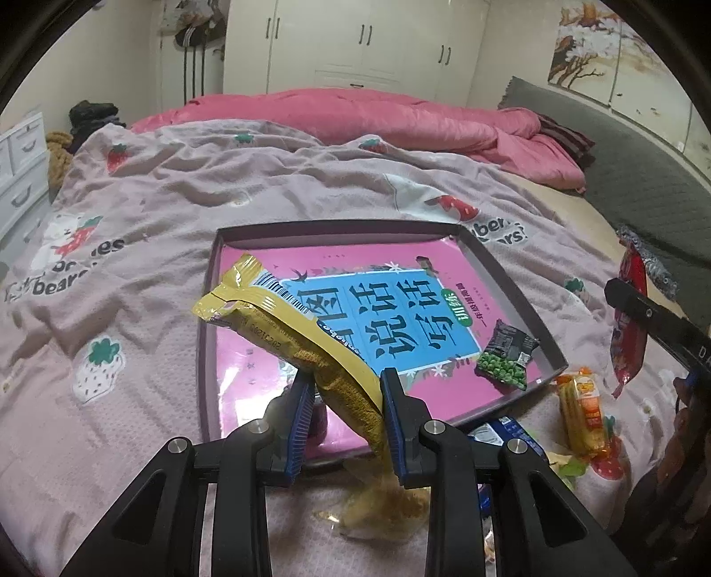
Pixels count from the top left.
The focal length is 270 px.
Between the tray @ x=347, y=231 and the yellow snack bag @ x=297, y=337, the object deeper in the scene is the tray.
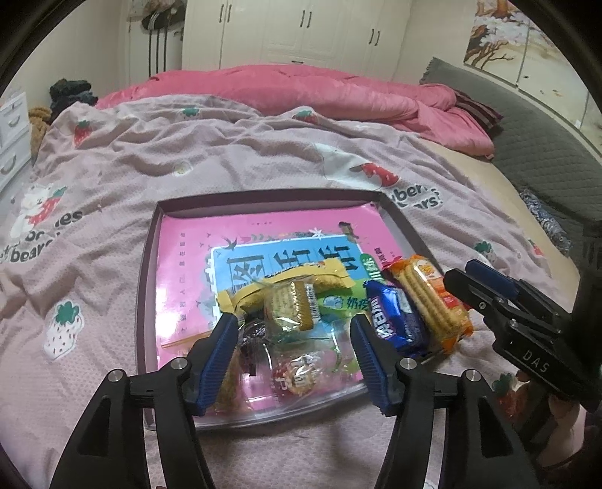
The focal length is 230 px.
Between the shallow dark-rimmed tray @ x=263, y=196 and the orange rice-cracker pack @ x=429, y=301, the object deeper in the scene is the shallow dark-rimmed tray.
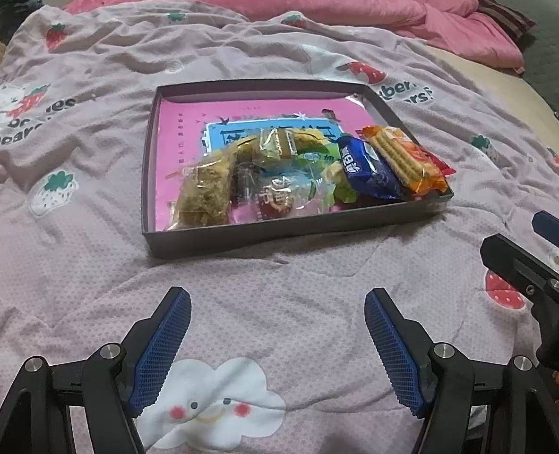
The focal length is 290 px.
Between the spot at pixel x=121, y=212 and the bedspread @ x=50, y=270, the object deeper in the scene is the spot at pixel x=121, y=212.
